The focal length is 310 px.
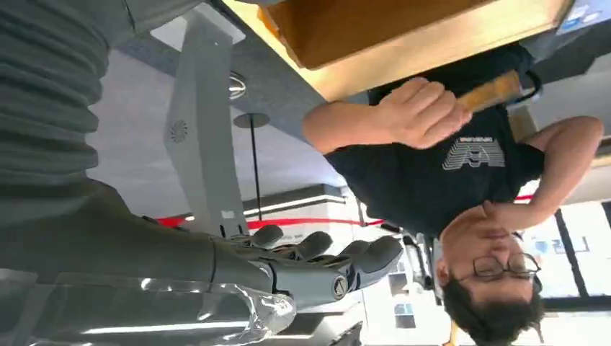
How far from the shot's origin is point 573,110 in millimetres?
2406

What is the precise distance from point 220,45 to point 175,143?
1.672 feet

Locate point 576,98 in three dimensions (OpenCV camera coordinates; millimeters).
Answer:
(2102, -600, 2403)

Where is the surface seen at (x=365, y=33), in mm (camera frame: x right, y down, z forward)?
(39, -93, 204)

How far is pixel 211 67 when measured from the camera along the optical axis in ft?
4.422

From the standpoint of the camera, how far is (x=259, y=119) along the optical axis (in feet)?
8.001

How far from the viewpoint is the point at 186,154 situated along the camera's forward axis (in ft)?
4.058

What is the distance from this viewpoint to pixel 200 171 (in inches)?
46.56

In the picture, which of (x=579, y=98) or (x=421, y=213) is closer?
(x=421, y=213)

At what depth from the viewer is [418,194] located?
733 millimetres

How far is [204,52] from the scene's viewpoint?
1.338 metres

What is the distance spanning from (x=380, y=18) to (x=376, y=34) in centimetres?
1.1

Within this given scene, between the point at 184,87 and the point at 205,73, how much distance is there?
0.347ft

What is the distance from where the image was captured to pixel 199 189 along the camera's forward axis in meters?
1.184

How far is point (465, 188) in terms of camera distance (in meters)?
0.753

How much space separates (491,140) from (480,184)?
12.4cm

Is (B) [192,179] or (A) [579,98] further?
(A) [579,98]

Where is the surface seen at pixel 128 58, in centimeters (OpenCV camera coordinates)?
(-92.2, -61.0, 160.6)

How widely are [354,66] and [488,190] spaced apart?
50.6 centimetres

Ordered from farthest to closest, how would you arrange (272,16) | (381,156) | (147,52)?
(147,52)
(381,156)
(272,16)

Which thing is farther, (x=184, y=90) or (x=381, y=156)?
(x=184, y=90)

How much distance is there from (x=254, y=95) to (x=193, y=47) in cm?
80.2

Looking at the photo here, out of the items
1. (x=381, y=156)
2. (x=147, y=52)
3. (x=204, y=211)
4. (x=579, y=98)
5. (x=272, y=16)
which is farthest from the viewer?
(x=579, y=98)
